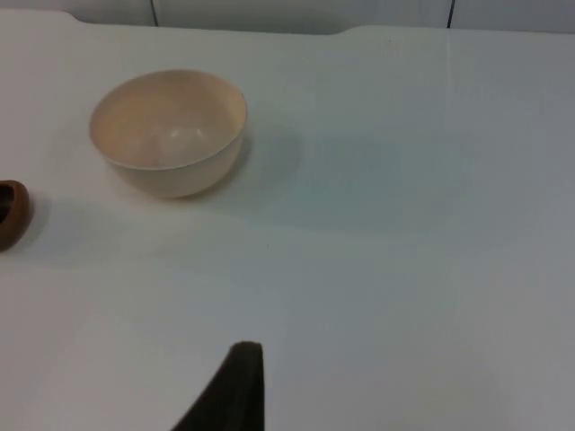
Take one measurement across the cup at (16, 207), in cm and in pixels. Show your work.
Physical size: about 5.8 cm
Edge pixels: (16, 181), (16, 241)
Size in the image = 241 - 181 = 60 px
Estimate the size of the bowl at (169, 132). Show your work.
Physical size: about 14.2 cm
Edge pixels: (89, 134), (245, 134)
Size in the image = 245 - 89 = 156 px
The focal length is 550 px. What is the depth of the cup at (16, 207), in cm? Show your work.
Depth = focal length * physical size / size in the image = 550 * 5.8 / 60 = 53.2 cm
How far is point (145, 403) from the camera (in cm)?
40.5
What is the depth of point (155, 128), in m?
0.577
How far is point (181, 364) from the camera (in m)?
0.424
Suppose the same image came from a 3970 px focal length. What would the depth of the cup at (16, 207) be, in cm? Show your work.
Depth = focal length * physical size / size in the image = 3970 * 5.8 / 60 = 383.8 cm
